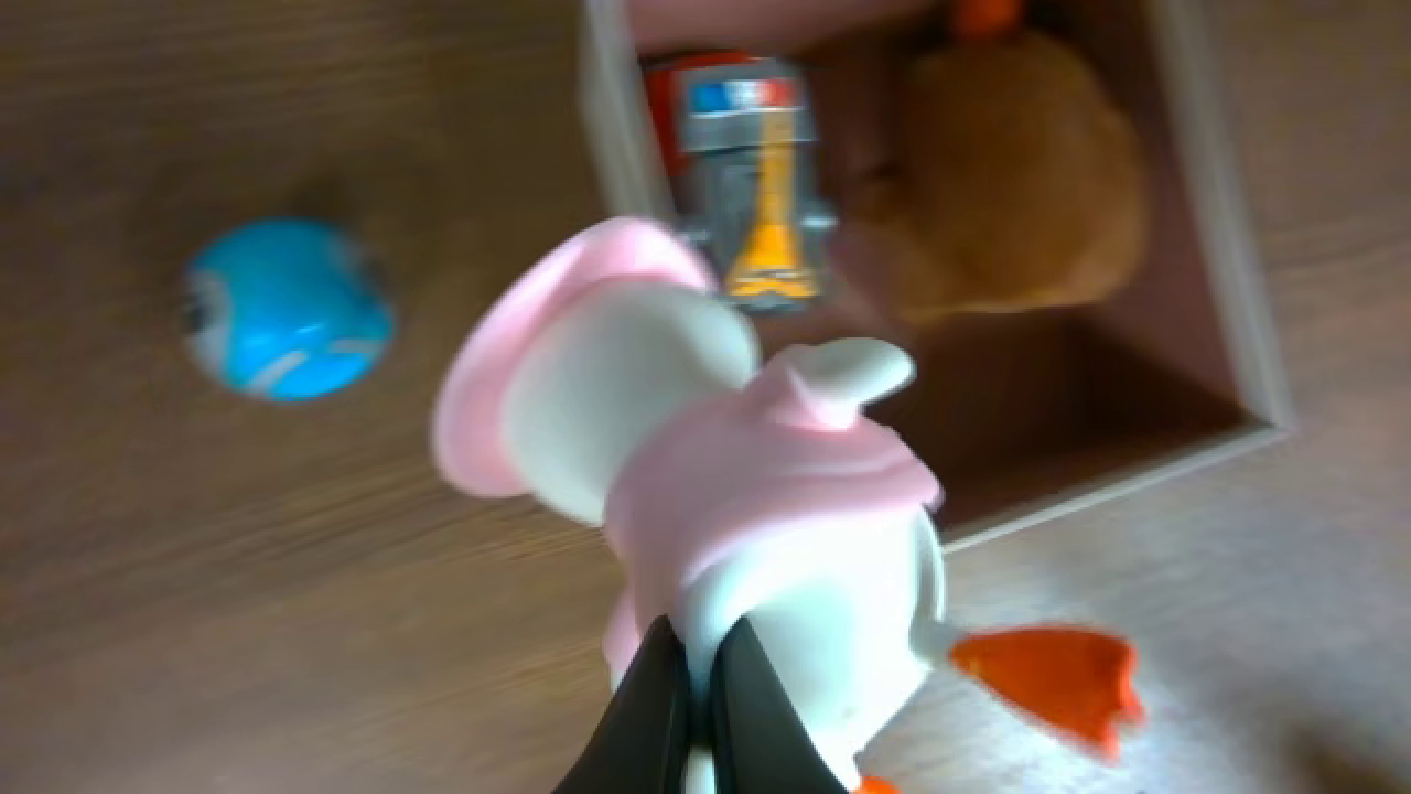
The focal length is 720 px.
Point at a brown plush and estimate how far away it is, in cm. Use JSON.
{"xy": [1006, 210], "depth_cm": 25.1}
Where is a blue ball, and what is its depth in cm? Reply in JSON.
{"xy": [287, 312], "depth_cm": 22.0}
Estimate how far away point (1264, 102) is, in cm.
35.1
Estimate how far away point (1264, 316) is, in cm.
35.1
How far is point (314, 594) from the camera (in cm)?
27.4
